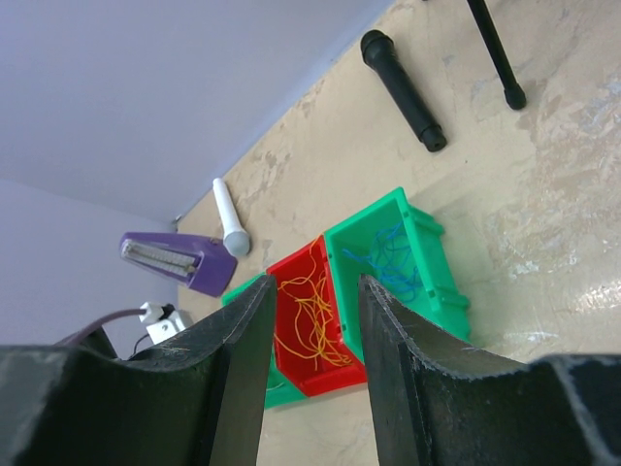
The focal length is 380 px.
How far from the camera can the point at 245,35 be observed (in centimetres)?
65.0

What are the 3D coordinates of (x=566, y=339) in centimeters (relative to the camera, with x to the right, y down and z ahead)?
(22.3, 9.0, 33.9)

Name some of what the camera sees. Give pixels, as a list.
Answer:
- blue cable [388,257]

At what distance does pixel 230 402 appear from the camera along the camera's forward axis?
78mm

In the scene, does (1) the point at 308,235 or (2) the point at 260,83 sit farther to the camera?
(2) the point at 260,83

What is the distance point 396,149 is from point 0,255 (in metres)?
0.802

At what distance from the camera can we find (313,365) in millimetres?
513

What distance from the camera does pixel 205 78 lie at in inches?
27.86

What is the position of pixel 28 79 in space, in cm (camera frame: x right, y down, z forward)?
(-50.5, -27.9, 65.8)

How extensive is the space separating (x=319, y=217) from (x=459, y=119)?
0.827 feet

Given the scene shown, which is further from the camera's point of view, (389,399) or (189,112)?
(189,112)

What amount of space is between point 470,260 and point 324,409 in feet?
0.923

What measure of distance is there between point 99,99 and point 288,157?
0.374 meters

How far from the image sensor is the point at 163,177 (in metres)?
0.913

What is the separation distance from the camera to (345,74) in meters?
0.648

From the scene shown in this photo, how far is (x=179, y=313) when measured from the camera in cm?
41.8

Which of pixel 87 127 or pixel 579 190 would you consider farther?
pixel 87 127

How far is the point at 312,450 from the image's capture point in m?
0.518
